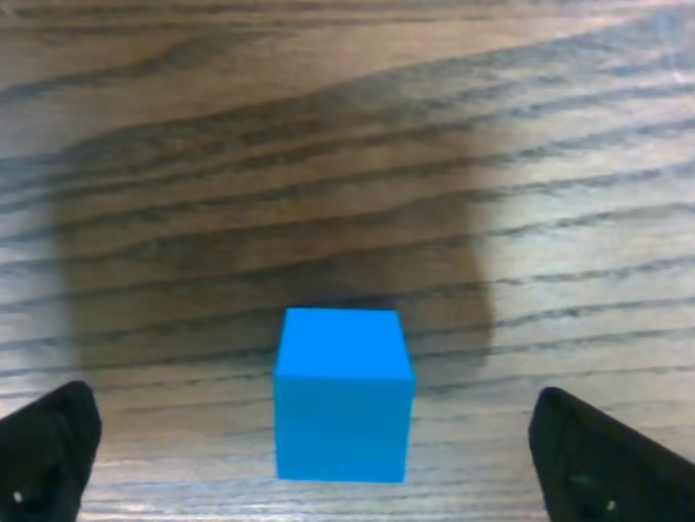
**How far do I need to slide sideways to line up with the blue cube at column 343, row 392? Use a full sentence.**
Measured sideways from the fingers, the position of the blue cube at column 343, row 392 is 0.5 centimeters right.

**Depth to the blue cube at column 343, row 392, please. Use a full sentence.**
The camera's distance to the blue cube at column 343, row 392 comes out to 8.3 centimeters.

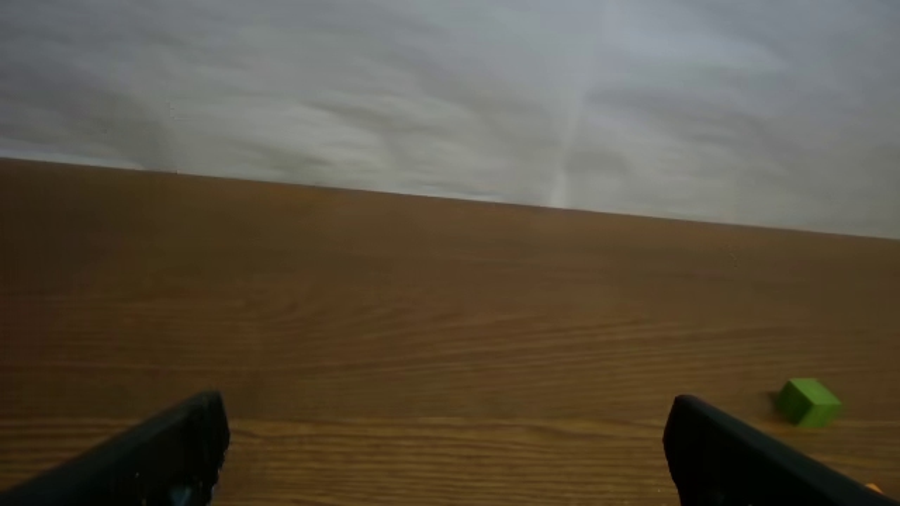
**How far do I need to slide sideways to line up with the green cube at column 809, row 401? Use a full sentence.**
Measured sideways from the fingers, the position of the green cube at column 809, row 401 is 27.3 centimeters right.

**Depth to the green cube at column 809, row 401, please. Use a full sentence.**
The camera's distance to the green cube at column 809, row 401 comes out to 35.0 centimeters.

